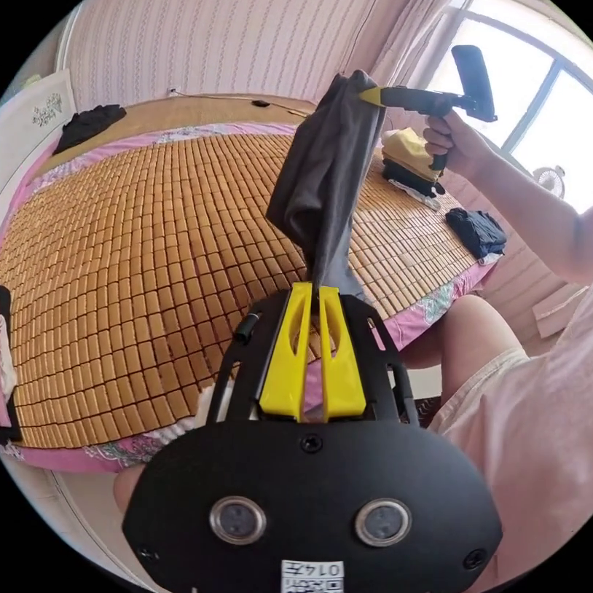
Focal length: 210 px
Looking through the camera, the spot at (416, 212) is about 54.0 cm away.
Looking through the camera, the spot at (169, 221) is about 33.0 cm away.
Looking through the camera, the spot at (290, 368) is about 7.5 cm away.
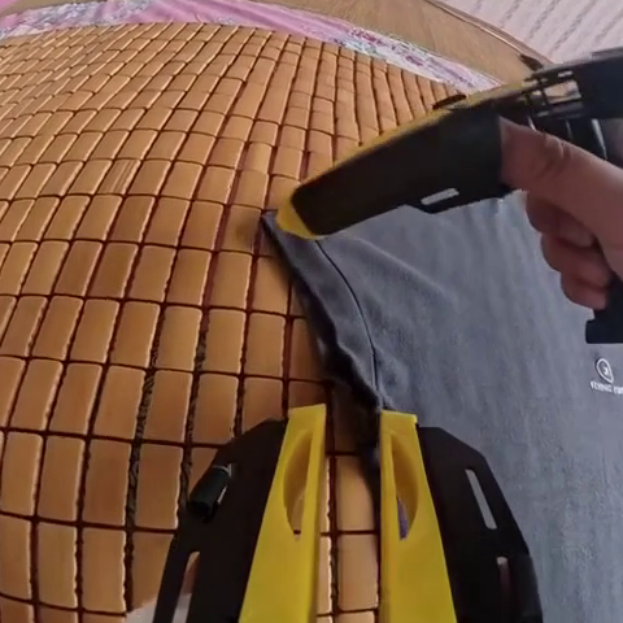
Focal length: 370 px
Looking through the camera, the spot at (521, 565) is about 5.4 cm away.
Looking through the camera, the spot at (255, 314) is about 18.8 cm away.
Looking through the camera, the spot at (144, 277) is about 18.6 cm away.
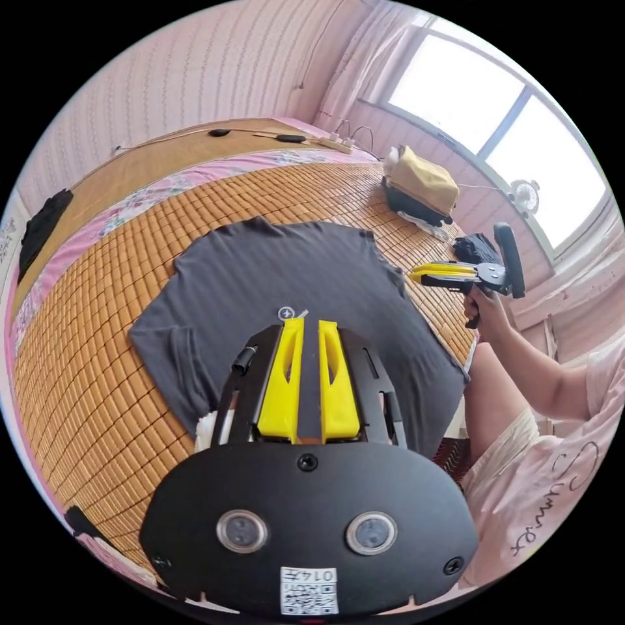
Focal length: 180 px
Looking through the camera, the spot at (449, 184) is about 37.5 cm away.
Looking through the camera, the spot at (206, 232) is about 28.9 cm away.
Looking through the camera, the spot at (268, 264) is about 29.5 cm away.
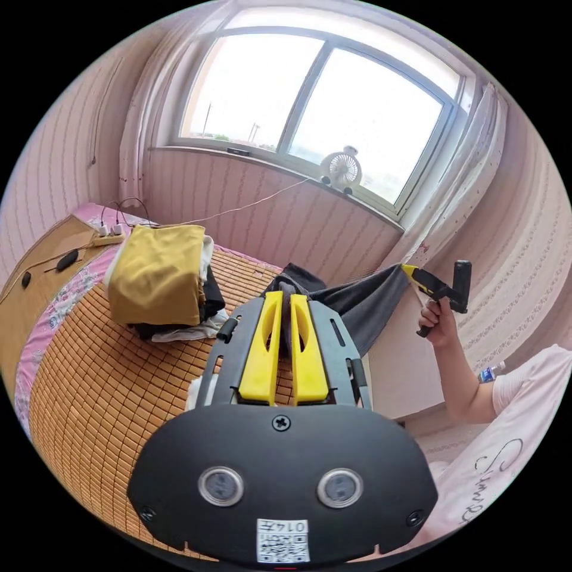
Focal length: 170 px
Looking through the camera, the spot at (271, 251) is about 144.8 cm away.
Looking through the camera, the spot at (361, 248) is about 127.9 cm away.
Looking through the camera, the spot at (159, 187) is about 113.7 cm away.
